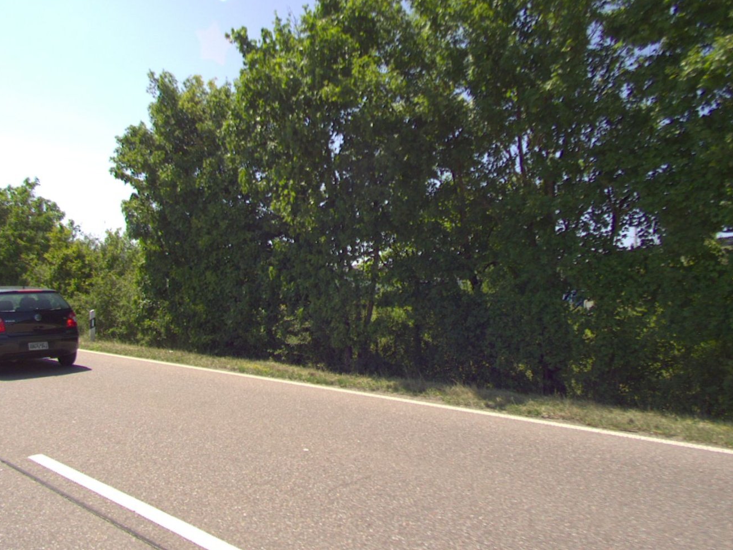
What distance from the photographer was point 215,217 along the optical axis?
1249cm

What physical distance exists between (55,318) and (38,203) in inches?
780

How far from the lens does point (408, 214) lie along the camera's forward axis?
9.06 m

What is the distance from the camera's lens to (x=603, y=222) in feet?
26.2

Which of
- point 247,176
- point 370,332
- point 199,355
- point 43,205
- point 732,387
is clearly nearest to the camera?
point 732,387

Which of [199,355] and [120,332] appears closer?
[120,332]

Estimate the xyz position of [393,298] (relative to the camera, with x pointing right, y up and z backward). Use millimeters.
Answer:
(439, -381, -9573)

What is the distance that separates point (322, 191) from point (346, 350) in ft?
9.50

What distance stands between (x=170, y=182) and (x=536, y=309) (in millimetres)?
8497

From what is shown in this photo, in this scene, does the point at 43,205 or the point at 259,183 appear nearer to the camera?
the point at 259,183

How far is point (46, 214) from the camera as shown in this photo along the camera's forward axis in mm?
23312

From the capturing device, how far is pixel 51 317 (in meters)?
7.45

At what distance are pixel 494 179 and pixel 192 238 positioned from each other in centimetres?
699

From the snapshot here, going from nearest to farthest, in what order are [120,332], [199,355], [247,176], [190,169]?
[120,332], [247,176], [199,355], [190,169]

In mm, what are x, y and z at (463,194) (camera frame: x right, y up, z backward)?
(1632, 1345, -9725)

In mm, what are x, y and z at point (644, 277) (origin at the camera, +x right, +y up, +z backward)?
(3725, -30, -7871)

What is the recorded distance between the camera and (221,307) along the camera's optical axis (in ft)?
41.9

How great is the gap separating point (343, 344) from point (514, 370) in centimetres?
300

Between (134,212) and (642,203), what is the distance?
11896mm

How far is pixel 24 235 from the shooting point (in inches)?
845

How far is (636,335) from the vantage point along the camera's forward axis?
25.0ft

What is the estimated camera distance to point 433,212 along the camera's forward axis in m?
8.69

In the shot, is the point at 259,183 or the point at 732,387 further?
the point at 259,183
